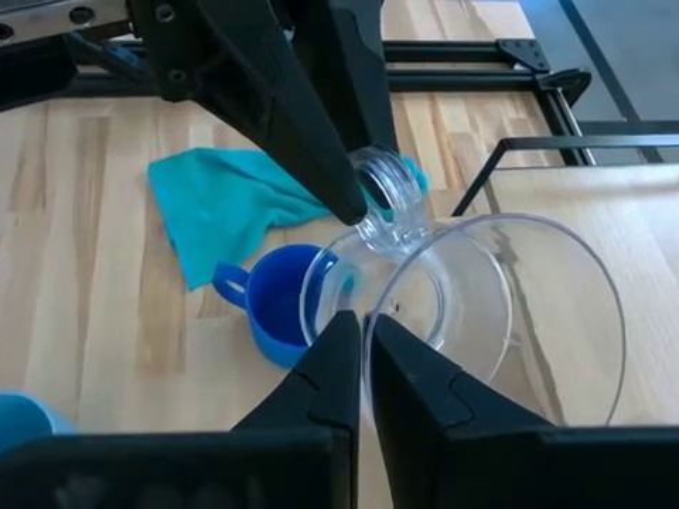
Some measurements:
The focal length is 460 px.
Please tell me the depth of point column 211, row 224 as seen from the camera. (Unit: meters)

Roughly 0.454 meters from the viewpoint.

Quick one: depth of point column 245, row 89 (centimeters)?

13.1 centimeters from the camera.

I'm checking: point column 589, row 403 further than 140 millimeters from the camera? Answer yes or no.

yes

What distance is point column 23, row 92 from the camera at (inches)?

About 5.3 inches from the camera.

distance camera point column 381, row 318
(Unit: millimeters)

Roughly 102 millimeters.

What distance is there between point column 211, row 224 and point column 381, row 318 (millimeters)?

I get 380 millimeters.

